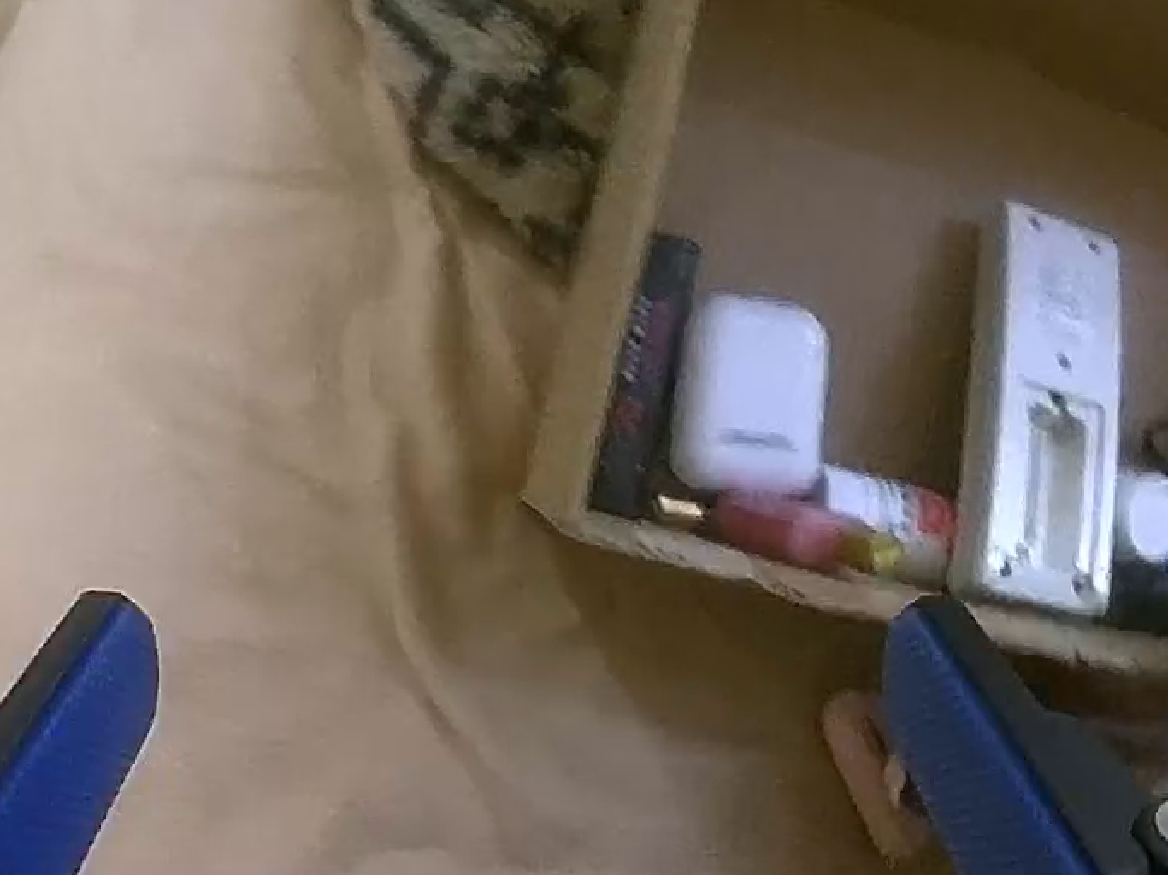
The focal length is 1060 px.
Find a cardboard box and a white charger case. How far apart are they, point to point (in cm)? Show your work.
Cardboard box: at (926, 72), depth ≈ 30.8 cm
White charger case: at (755, 358), depth ≈ 24.9 cm
Offset in the image plane ≈ 11.0 cm
Depth offset = 30.8 - 24.9 = 5.9 cm
Total distance = √(offset in the image plane² + depth offset²) = √(11.0² + 5.9²) = 12.5 cm
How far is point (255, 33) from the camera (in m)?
0.294
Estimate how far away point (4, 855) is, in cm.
7.0
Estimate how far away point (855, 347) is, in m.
0.284
